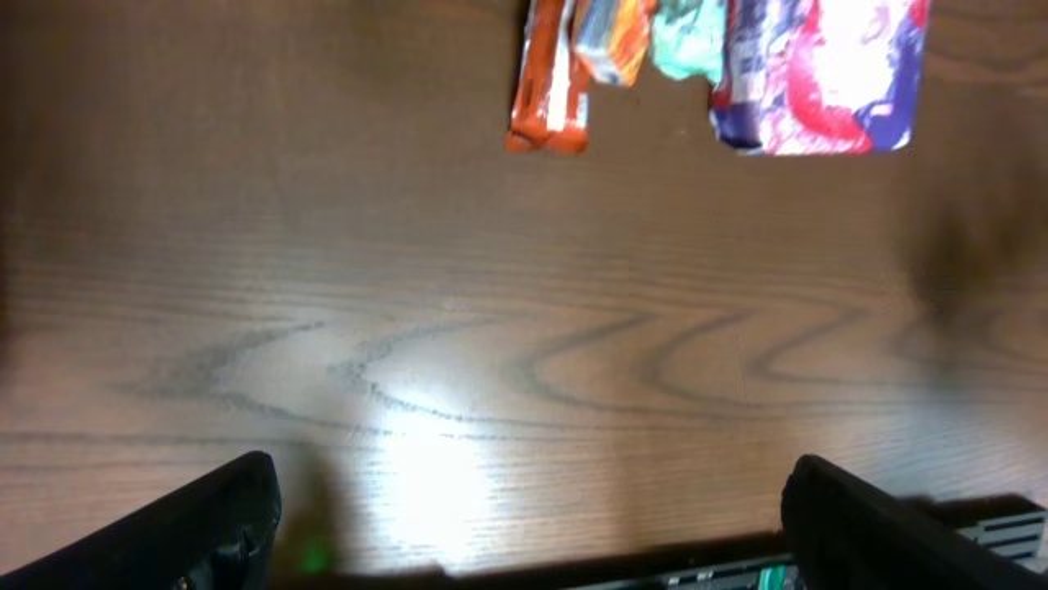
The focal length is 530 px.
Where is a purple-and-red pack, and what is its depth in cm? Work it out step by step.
Pixel: (816, 90)
Edges: (724, 77), (919, 77)
Span in the image = 919 - 724 = 195 px
Real span ≈ 12.6 cm
Distance = focal length × real span / span in the image = 530 × 12.6 / 195 = 34.2 cm
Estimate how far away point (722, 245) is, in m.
0.39
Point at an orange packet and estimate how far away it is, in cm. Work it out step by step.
Pixel: (551, 104)
Edges: (520, 75), (588, 77)
Span in the image = √((588 - 520)² + (77 - 75)²) = 68 px
Real span ≈ 4.0 cm
Distance = focal length × real span / span in the image = 530 × 4.0 / 68 = 31.2 cm
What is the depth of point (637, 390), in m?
0.40
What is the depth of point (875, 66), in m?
0.32
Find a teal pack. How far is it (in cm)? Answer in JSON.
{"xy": [690, 23], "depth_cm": 29.9}
